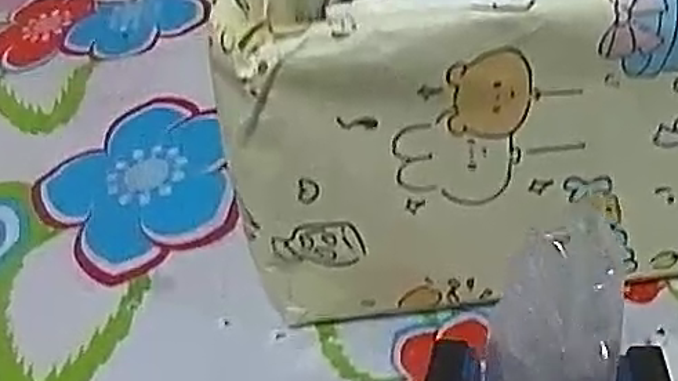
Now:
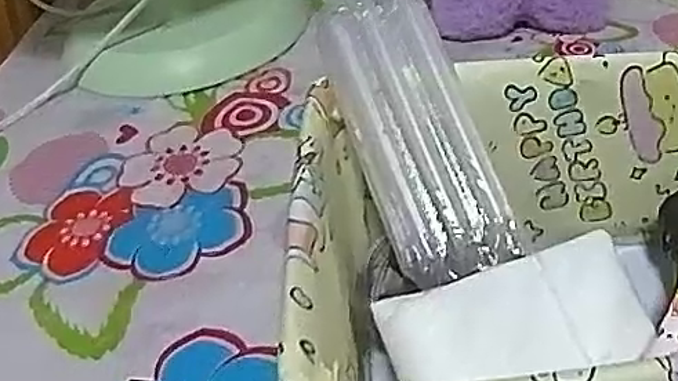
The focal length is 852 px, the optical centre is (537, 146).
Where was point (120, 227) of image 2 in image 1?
[81, 21]
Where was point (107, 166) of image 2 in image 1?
out of view
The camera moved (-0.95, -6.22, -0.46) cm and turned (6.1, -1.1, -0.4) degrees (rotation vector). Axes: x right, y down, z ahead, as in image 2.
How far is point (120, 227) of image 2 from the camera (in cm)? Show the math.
Match in image 1: (81, 21)
Lens distortion: too large to triangulate
Depth by eye ≈ 37.6 cm
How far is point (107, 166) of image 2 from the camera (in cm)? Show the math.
Match in image 1: out of view, so can't triangulate
Depth by eye ≈ 41.9 cm
